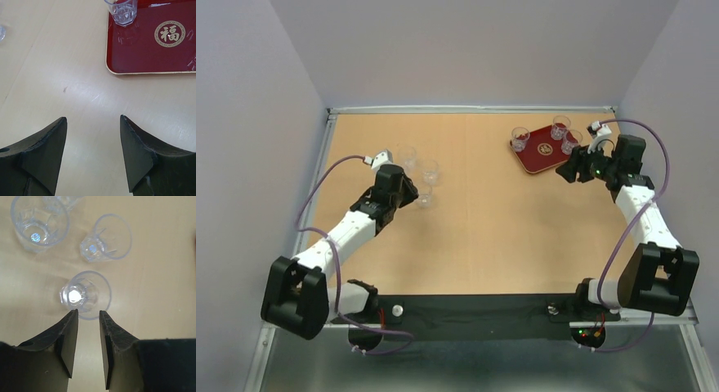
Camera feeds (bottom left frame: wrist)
**Question:** How far does the camera sit from pixel (10, 340)?
**Answer:** Close to 22 cm.

**Question:** Camera-to-pixel (94, 366) range?
**Answer:** Roughly 28 cm from the viewpoint.

**Question:** Estimate the real-world distance between pixel (56, 377) and pixel (10, 340).
**Answer:** Approximately 19 cm.

**Question:** Camera distance of pixel (136, 262)?
**Answer:** Around 33 cm.

